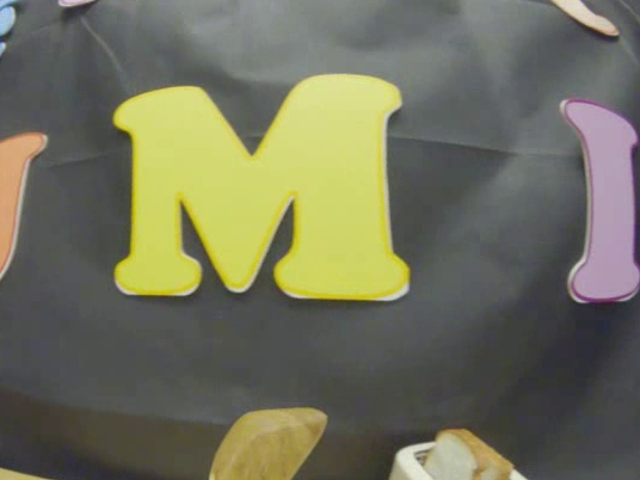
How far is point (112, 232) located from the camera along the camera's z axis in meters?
0.458

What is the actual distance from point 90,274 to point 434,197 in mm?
438

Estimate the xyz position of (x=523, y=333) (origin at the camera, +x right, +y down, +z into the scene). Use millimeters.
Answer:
(261, 108, 436)

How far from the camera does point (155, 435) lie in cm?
41.9

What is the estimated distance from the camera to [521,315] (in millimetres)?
434

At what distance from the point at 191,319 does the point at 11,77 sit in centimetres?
62.5

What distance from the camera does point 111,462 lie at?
0.419 m

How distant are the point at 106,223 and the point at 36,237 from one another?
12.2 centimetres

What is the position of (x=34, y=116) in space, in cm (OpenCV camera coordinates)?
(-42.6, -27.0, 49.4)

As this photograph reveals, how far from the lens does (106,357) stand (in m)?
0.428

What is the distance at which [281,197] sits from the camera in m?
0.452

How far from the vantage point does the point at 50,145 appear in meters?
0.483

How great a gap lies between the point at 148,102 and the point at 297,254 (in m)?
0.313

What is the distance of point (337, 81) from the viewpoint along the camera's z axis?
472 millimetres

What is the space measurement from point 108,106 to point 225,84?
6.83 inches

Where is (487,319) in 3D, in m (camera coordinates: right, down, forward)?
(0.203, 0.091, 0.433)

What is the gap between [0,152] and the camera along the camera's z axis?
0.483 m

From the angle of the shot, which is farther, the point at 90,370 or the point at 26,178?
the point at 26,178

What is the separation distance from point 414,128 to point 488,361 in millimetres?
324
